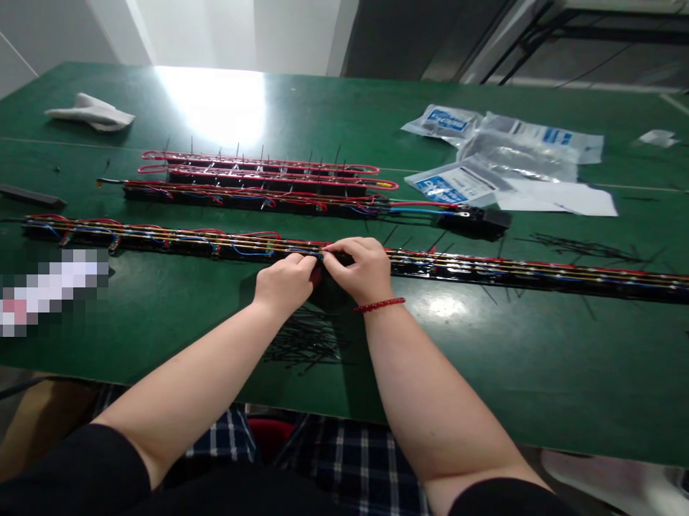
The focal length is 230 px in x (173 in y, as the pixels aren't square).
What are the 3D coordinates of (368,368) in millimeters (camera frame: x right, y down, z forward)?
(27, 191, 325)

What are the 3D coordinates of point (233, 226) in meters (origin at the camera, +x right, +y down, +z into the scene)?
(-0.205, -0.080, 0.397)

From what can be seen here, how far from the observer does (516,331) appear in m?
0.417

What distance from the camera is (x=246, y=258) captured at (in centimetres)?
35.5

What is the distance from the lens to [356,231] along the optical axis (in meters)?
0.453

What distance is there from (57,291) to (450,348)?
0.615 m

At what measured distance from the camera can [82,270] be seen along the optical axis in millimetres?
278

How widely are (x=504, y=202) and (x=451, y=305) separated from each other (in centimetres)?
33.8

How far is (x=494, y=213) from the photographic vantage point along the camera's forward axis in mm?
496

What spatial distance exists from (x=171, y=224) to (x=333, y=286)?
1.094ft

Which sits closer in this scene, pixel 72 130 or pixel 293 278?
pixel 293 278

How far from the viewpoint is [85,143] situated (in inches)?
16.37

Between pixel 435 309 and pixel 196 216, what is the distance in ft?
1.515

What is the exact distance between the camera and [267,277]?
298 millimetres

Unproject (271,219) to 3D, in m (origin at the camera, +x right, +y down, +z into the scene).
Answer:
(-0.139, -0.100, 0.426)

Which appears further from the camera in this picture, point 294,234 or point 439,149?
point 439,149

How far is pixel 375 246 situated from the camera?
0.338 metres

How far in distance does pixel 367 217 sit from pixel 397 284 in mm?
179

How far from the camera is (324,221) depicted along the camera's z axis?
0.452 meters

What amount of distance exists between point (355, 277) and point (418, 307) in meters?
0.139

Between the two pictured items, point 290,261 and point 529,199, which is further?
point 529,199
